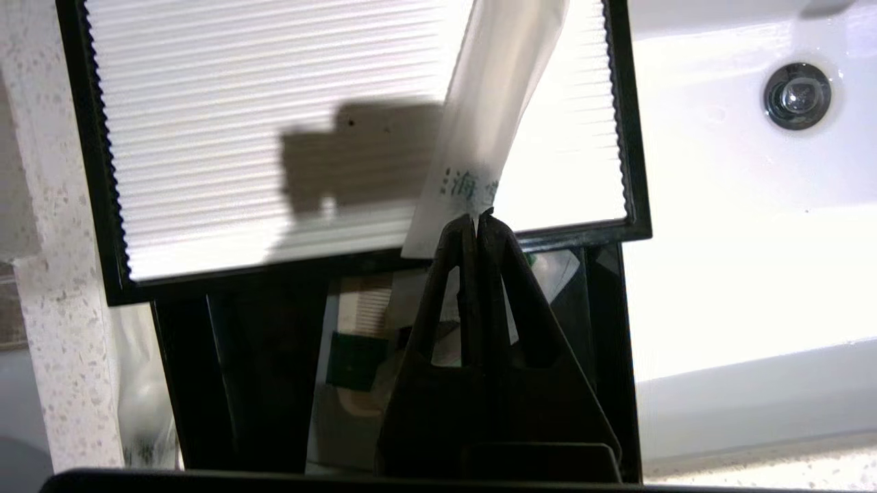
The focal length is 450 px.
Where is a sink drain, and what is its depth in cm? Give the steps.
Pixel: (799, 87)
Endpoints: (764, 96), (830, 96)
Span in the image = 830 - 764 = 66 px
Physical span ≈ 5.7 cm
Distance from the camera = focal length × physical span / span in the image = 450 × 5.7 / 66 = 38.9 cm
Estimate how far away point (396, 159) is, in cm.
17.5
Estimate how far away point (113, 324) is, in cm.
24.3
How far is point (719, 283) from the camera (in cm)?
37.9
